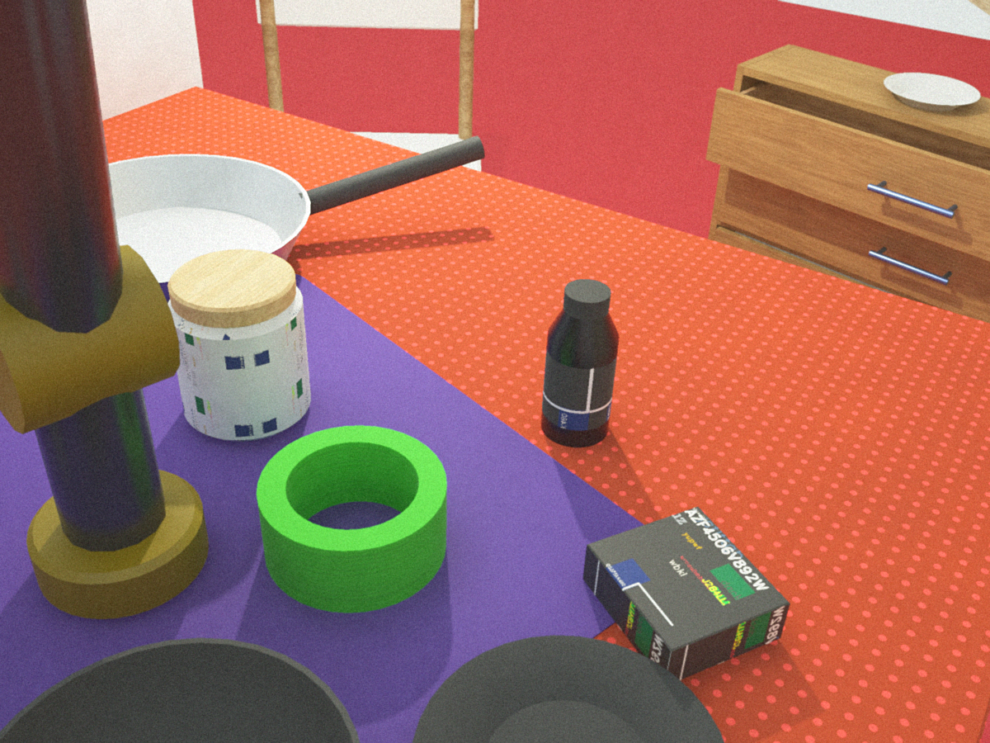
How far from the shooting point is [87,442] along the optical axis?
517mm

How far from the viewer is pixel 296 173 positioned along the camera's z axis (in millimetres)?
1050

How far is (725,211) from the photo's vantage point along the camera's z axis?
1879 mm

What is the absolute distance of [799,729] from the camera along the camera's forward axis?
0.524m

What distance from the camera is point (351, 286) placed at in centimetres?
87.0

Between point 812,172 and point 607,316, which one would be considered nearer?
point 607,316

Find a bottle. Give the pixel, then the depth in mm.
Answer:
(580, 366), 665 mm

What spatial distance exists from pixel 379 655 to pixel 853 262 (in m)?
1.403

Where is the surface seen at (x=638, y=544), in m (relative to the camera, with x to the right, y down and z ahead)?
(0.081, 0.098, 0.586)

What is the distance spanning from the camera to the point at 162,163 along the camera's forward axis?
96.2 cm

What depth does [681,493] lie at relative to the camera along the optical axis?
0.669 m

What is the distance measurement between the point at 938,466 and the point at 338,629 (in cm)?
41.6

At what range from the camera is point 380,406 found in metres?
0.732

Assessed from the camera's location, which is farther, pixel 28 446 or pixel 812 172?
pixel 812 172

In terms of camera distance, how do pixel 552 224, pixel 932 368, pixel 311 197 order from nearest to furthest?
pixel 932 368 → pixel 311 197 → pixel 552 224

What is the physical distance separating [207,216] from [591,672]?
604 millimetres

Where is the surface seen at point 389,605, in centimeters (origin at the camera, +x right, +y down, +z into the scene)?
(-5.9, 13.1, 58.0)

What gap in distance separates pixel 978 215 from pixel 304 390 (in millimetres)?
1160
